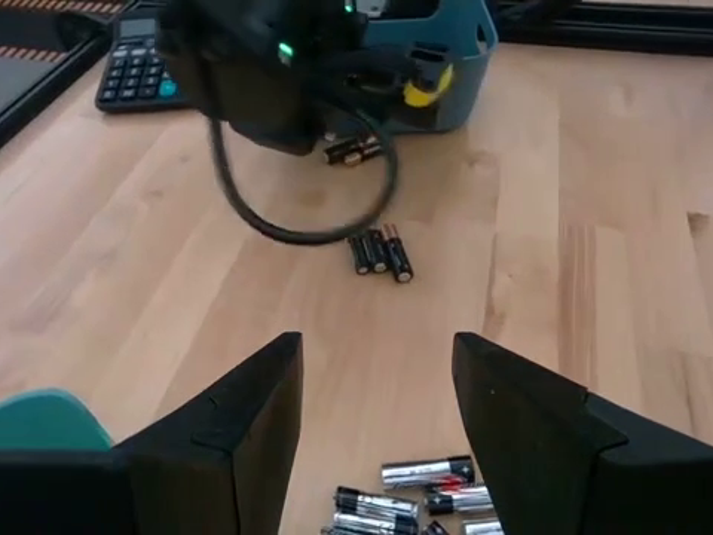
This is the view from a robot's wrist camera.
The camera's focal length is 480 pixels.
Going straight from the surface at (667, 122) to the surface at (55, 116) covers 61.9 centimeters.
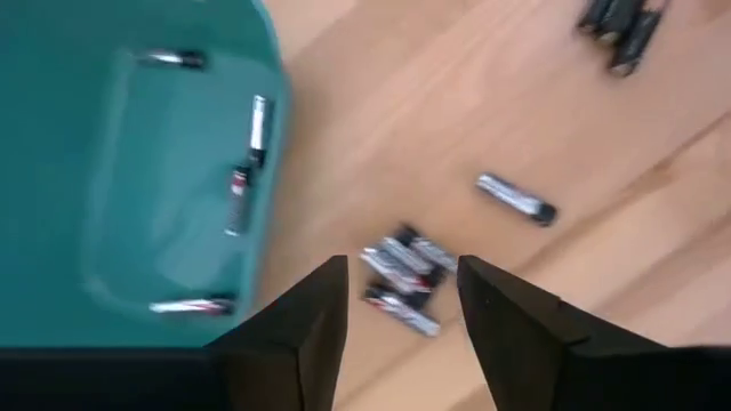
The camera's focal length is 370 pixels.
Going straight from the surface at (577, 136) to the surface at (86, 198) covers 30.8 centimeters.
